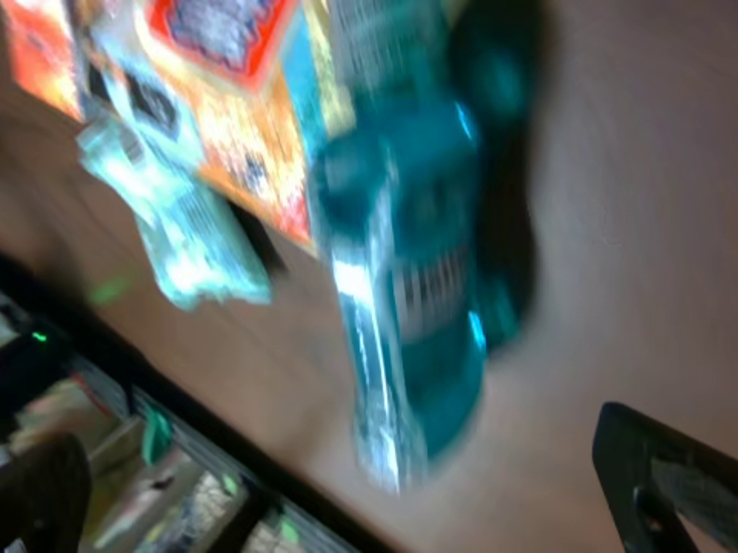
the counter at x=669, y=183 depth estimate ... 16.2 cm.
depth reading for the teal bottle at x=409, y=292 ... 15.9 cm.
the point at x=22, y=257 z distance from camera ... 45.4 cm.
